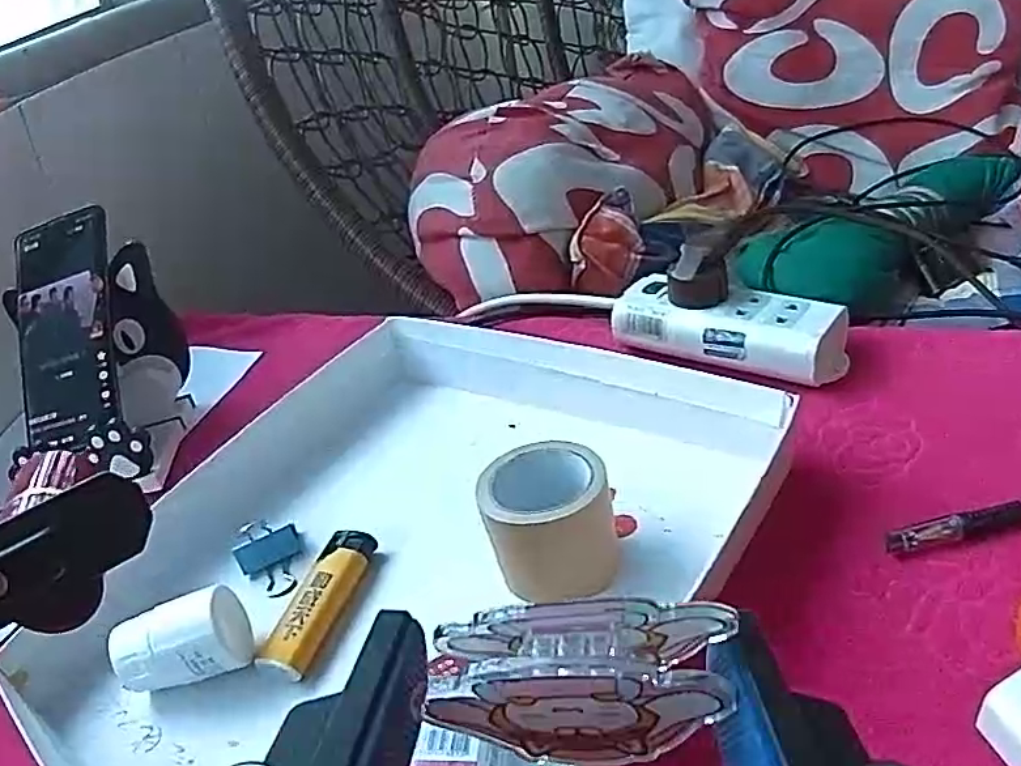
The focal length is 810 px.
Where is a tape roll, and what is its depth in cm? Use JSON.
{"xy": [548, 518], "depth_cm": 29.4}
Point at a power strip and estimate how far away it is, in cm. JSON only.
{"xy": [728, 328], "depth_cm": 41.4}
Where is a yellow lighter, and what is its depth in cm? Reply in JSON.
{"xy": [319, 603], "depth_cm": 32.5}
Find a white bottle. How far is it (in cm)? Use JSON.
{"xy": [182, 642], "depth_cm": 29.1}
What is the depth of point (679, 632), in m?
0.11
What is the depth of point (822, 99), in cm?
72.7
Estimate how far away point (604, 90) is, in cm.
67.5
